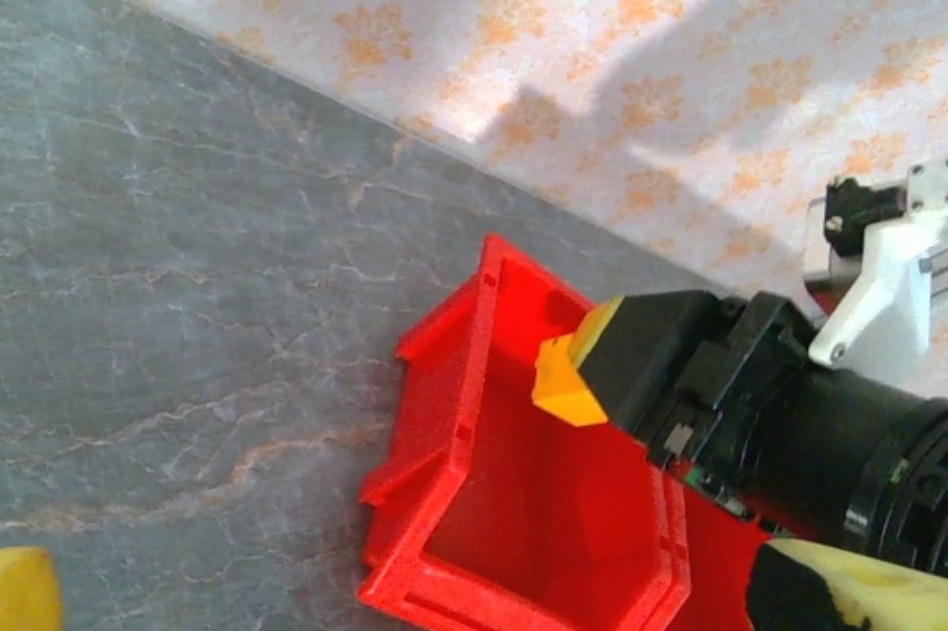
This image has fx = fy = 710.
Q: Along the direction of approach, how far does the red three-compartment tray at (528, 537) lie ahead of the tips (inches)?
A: 8.5 inches
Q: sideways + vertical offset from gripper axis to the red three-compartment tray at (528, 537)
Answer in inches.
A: 2.7 inches to the right and 7.6 inches down
